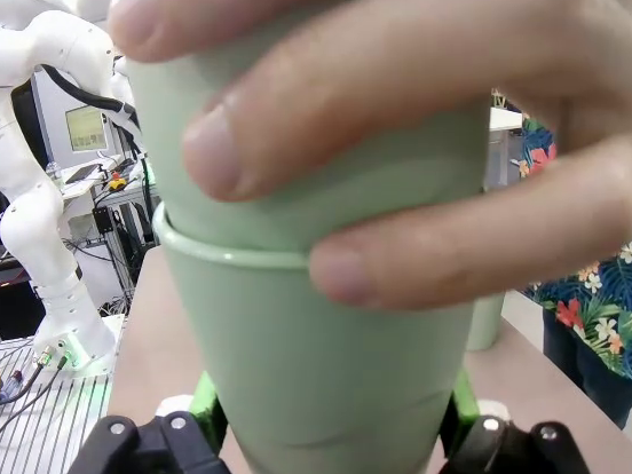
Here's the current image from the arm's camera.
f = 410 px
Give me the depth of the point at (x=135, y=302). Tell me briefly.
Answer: From where the picture was taken, the point at (x=135, y=302) is about 76.8 cm away.
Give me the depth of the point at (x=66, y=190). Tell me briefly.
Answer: From where the picture was taken, the point at (x=66, y=190) is about 218.9 cm away.
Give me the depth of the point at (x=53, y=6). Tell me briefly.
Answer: From where the picture was taken, the point at (x=53, y=6) is about 358.2 cm away.
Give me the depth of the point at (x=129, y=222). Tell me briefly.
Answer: From where the picture was taken, the point at (x=129, y=222) is about 265.5 cm away.
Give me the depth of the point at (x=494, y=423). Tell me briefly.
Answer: From where the picture was taken, the point at (x=494, y=423) is about 9.9 cm away.
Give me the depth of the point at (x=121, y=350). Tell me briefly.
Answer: From where the picture was taken, the point at (x=121, y=350) is about 63.0 cm away.
